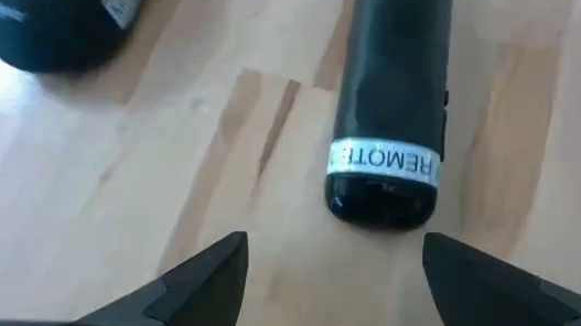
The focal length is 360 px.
Toward the label, the black mouse must move in the image in this vertical direction: down.
If the robot picked up the label, it would carry it to the black mouse by moving it to the left in the frame.
